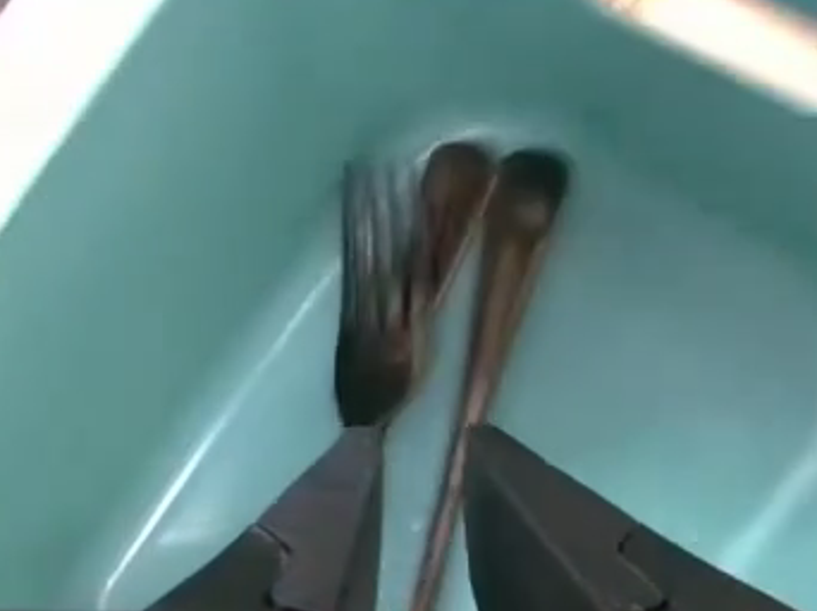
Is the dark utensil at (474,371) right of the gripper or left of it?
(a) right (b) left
(a) right
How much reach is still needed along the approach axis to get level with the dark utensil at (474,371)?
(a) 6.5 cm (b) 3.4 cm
(a) 6.5 cm
